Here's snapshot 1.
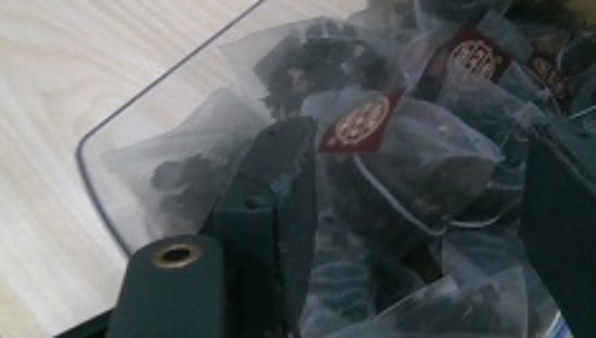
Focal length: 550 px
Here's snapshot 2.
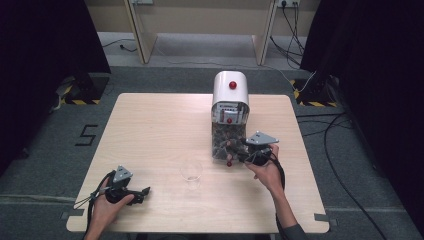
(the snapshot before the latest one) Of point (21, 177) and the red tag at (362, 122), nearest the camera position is the red tag at (362, 122).
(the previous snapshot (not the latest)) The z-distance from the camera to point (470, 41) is 6.3 inches.
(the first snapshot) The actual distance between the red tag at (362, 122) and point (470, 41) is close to 2.1 inches.
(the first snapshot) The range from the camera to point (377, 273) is 5.4 inches.
